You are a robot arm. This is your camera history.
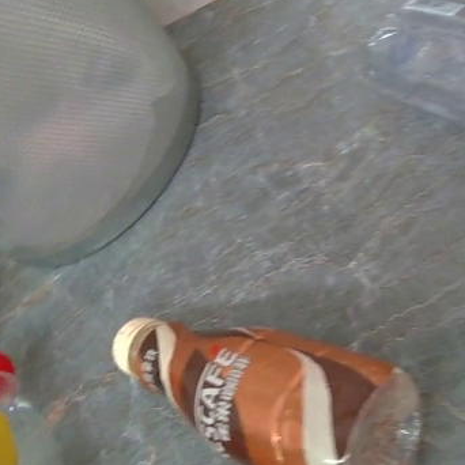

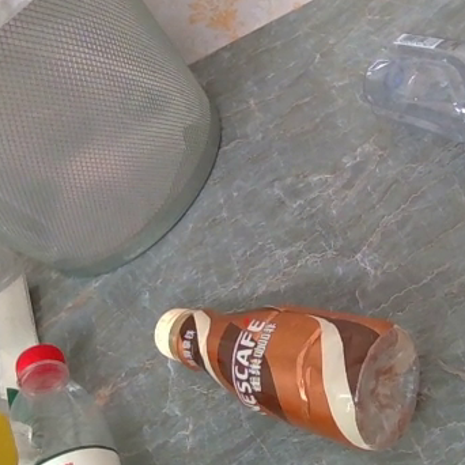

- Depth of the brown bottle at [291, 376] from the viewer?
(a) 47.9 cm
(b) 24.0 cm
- (b)
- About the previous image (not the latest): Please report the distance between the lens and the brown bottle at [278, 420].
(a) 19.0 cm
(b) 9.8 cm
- (a)
